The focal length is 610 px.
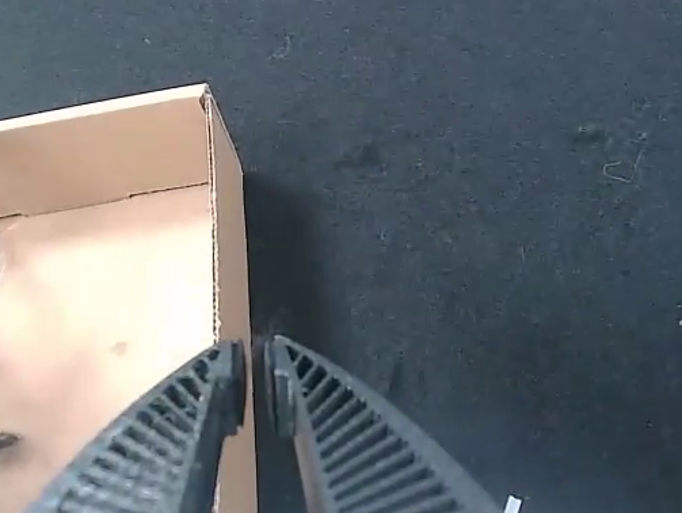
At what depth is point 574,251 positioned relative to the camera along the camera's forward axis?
0.738ft

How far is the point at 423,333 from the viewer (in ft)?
0.714

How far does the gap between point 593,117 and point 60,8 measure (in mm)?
278

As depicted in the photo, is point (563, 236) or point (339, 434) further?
point (563, 236)

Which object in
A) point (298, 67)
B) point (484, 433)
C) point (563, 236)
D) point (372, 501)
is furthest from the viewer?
point (298, 67)

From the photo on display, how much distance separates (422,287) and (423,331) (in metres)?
0.018

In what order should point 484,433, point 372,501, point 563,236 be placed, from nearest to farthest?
1. point 372,501
2. point 484,433
3. point 563,236

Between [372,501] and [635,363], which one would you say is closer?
[372,501]

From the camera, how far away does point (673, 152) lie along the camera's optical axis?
23.8cm

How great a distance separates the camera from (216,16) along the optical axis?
12.27 inches

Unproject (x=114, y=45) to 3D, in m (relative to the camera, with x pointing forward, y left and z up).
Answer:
(0.314, 0.116, 0.108)

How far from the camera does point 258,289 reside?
0.235 m

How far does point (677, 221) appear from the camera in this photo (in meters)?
0.225

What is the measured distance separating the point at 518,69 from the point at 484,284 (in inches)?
3.98

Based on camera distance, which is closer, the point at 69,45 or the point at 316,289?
the point at 316,289

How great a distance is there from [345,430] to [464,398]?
0.109m

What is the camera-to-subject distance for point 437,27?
0.937 ft

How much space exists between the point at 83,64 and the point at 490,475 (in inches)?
10.63

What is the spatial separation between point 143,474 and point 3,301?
18.7 centimetres

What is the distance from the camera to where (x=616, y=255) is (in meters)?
0.222

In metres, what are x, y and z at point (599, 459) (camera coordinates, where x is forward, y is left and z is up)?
(0.191, -0.078, -0.062)

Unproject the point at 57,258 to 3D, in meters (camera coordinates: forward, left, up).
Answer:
(0.252, 0.119, -0.001)

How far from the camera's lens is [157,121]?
220 millimetres
